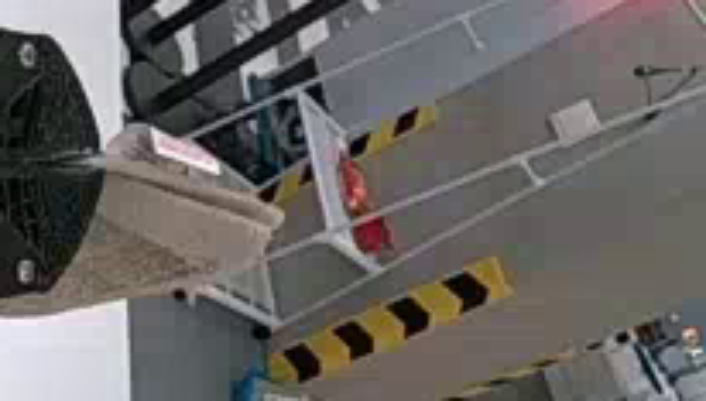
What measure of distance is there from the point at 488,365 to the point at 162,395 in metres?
1.23

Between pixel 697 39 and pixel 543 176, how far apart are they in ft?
1.95

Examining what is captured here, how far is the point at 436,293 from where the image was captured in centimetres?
220.5

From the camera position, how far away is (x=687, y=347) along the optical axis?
1161.7 cm

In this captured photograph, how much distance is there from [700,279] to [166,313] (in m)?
1.69

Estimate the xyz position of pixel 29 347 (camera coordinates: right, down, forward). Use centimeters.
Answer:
(-20.6, 9.3, 47.5)

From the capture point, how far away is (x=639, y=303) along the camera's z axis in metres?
2.49

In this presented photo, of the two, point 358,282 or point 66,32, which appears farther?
point 358,282

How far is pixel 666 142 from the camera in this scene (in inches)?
80.15

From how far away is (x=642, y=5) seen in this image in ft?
7.46

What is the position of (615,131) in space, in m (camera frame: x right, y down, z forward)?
(0.754, -0.199, 2.135)

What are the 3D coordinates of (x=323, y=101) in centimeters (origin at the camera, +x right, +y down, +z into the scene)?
(-11.3, -38.3, 283.2)

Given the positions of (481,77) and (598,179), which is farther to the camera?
(481,77)

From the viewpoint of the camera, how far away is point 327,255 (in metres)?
2.43

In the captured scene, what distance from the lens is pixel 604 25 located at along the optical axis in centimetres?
231.5

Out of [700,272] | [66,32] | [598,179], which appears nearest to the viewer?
[66,32]

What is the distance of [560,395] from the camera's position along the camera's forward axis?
6.50 meters

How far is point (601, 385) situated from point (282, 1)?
171.46 inches

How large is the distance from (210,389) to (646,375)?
8.50 meters

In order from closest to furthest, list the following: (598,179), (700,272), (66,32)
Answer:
(66,32)
(598,179)
(700,272)

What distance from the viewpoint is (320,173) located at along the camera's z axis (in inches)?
84.22

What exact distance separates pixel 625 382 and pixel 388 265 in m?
5.74
